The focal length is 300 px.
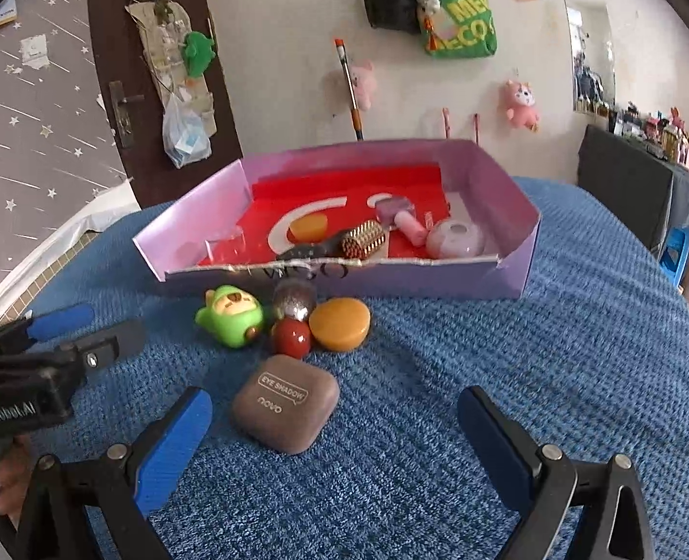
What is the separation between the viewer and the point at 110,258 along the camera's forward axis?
36.7 centimetres

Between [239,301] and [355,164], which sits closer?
[239,301]

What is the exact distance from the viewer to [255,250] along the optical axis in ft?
0.954

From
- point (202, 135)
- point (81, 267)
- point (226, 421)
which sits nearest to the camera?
point (226, 421)

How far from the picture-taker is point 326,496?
0.108m

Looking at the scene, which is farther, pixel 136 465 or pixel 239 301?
pixel 239 301

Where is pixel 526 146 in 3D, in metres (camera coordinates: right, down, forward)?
(0.872, -0.656, 1.138)

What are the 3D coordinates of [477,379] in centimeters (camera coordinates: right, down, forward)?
(7.2, 5.3, 14.4)

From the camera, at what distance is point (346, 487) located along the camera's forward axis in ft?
0.363

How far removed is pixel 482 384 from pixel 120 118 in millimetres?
1113

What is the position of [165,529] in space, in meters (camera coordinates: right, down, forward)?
(-0.090, 0.124, 0.089)

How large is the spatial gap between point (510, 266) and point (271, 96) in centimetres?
146.2

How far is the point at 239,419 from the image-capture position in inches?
5.24

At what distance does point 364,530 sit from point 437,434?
58 millimetres

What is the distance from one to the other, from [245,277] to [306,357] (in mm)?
73

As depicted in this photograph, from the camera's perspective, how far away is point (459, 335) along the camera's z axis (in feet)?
0.564

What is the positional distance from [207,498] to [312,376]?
0.087 meters

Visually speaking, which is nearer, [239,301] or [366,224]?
[239,301]

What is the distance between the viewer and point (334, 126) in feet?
4.255

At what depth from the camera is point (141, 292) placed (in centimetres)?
26.7

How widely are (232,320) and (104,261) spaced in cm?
37.1

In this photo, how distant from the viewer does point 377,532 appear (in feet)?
0.299

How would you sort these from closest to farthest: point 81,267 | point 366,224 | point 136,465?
point 136,465, point 366,224, point 81,267
